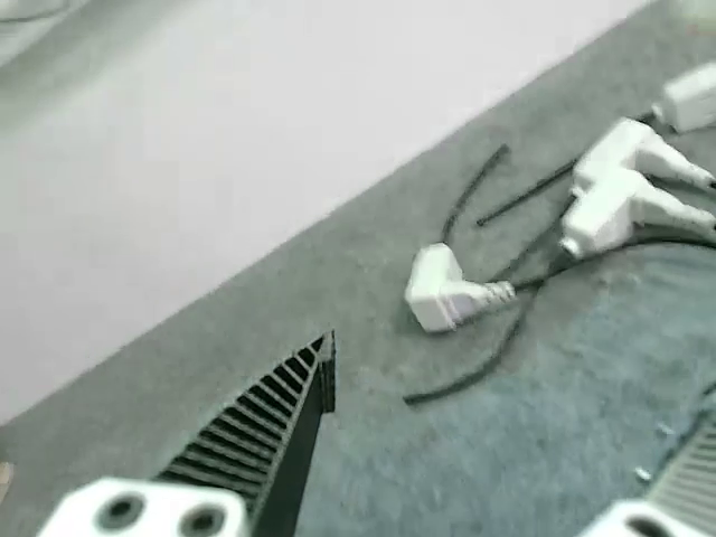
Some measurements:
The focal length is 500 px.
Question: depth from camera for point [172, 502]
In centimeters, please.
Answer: It's roughly 7.3 centimeters from the lens.

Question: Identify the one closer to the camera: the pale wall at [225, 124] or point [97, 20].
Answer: Point [97, 20], I think.

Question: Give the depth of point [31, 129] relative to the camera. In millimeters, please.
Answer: Point [31, 129] sits about 387 millimeters away.

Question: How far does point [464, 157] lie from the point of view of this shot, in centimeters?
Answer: Depth: 42.4 centimeters.

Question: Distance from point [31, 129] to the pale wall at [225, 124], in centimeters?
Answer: About 14.4 centimeters.

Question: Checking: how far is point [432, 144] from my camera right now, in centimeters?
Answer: Around 46.4 centimeters.

